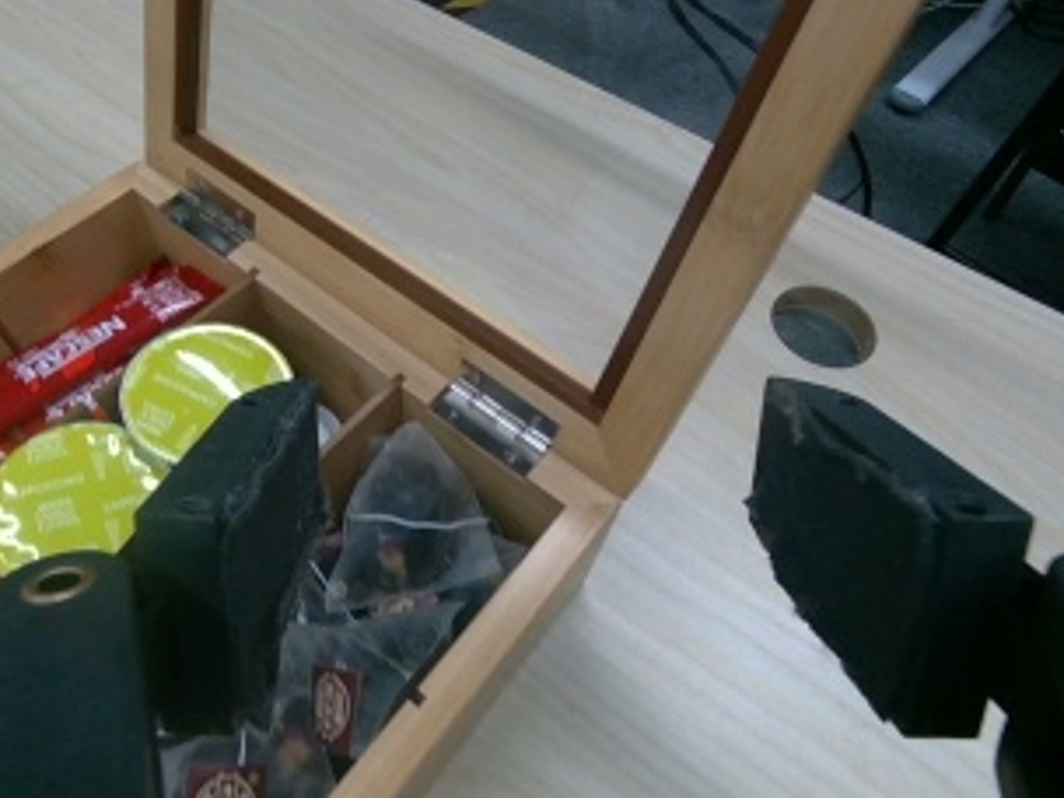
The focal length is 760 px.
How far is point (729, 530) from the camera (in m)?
0.303
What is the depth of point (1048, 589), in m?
0.065
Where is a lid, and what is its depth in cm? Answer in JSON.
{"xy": [572, 232], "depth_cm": 21.8}
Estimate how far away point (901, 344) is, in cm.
35.9
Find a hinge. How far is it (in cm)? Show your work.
Location: (481, 404)
Endpoints: (450, 386), (544, 453)
Apparent size = √((544 − 450)² + (453 − 386)²) = 115 px
Physical size ≈ 3.7 cm
Depth = focal length × physical size / apparent size = 760 × 3.7 / 115 = 24.5 cm
